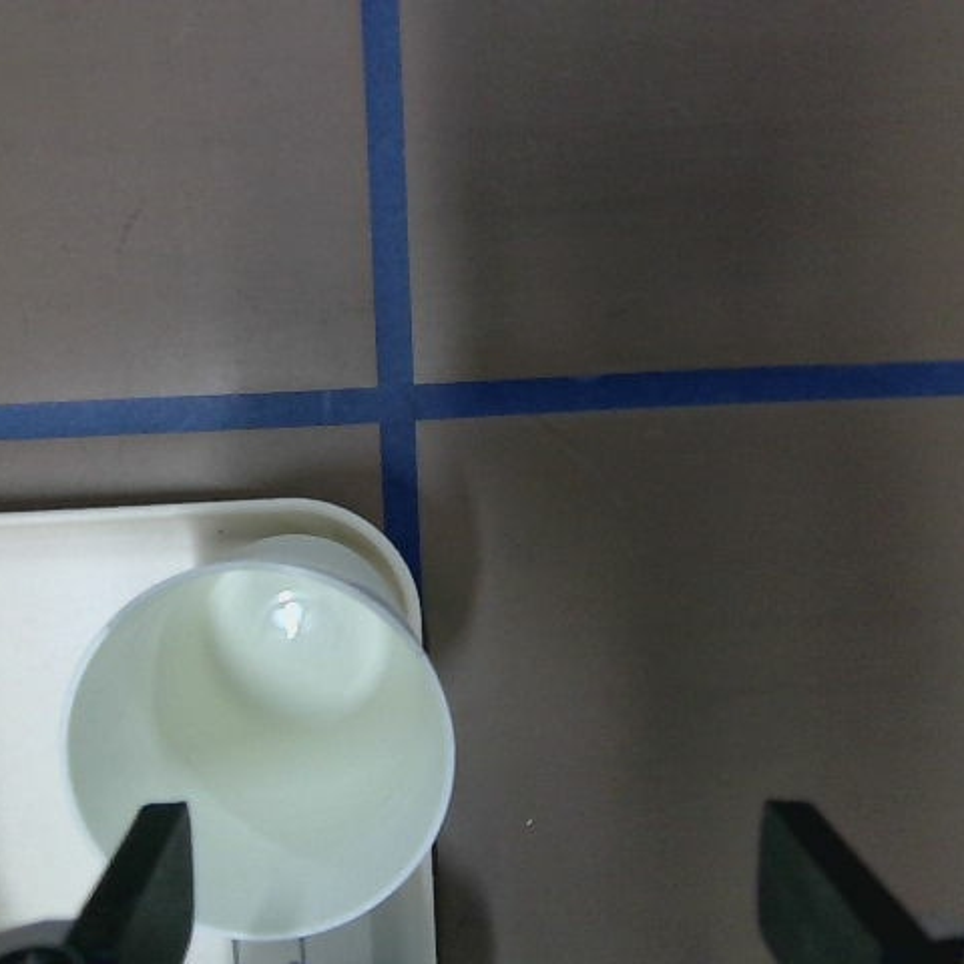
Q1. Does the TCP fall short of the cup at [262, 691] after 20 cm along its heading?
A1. no

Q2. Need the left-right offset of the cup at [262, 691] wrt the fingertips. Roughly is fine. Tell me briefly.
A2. Probably 5 cm to the left.

